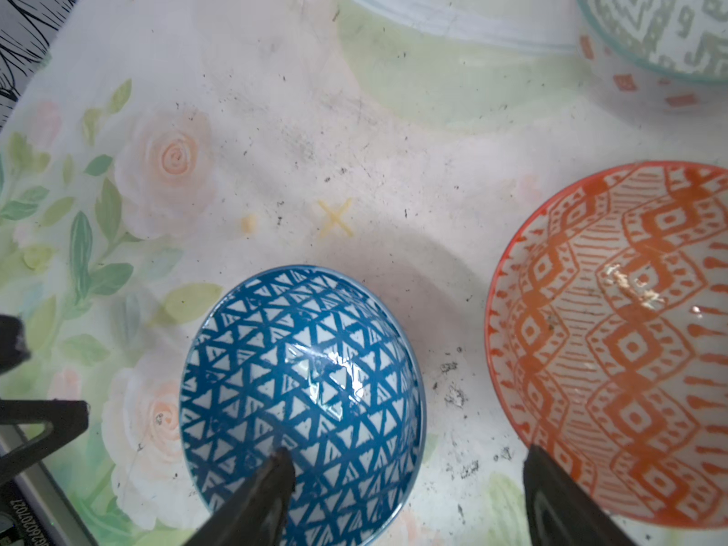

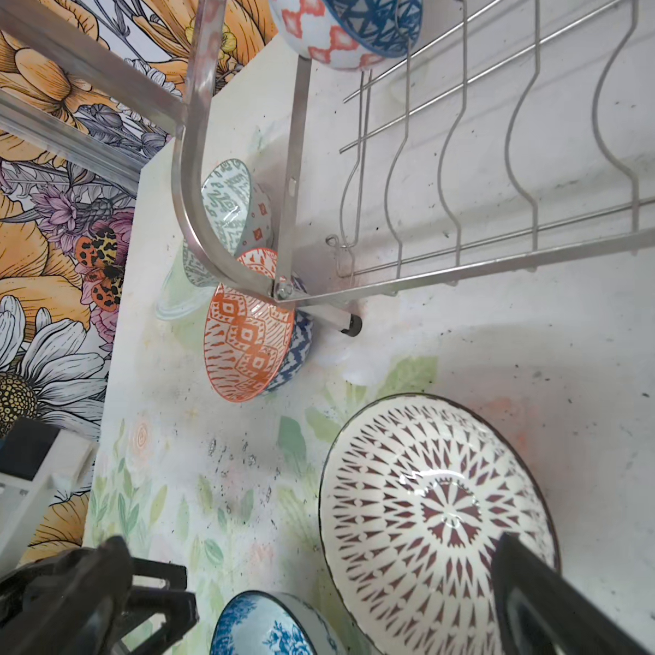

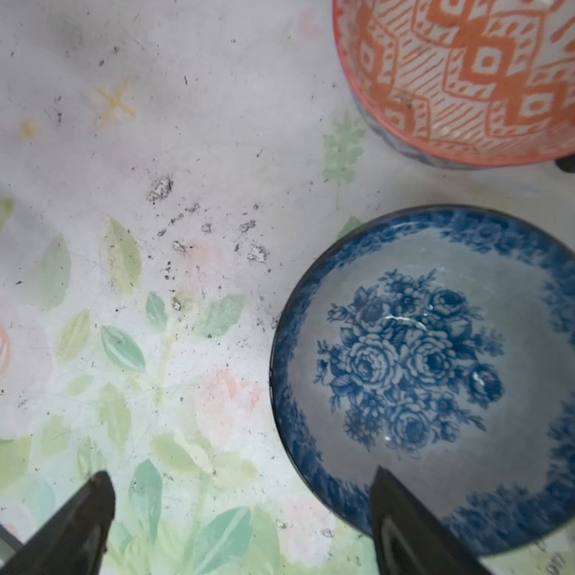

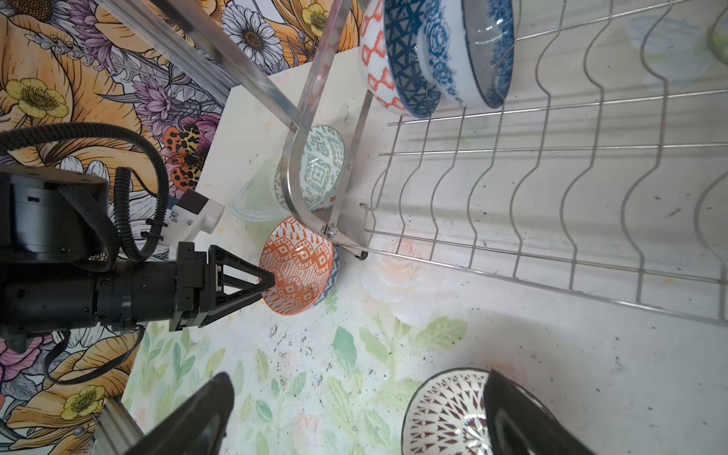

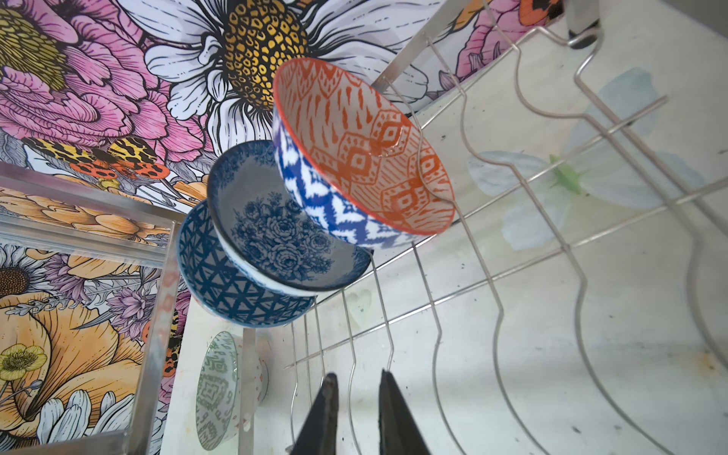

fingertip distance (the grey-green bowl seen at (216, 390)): 341 mm
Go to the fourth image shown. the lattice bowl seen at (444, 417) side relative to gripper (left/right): right
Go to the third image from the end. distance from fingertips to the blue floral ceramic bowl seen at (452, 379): 118 mm
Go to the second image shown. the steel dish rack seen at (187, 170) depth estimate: 190 mm
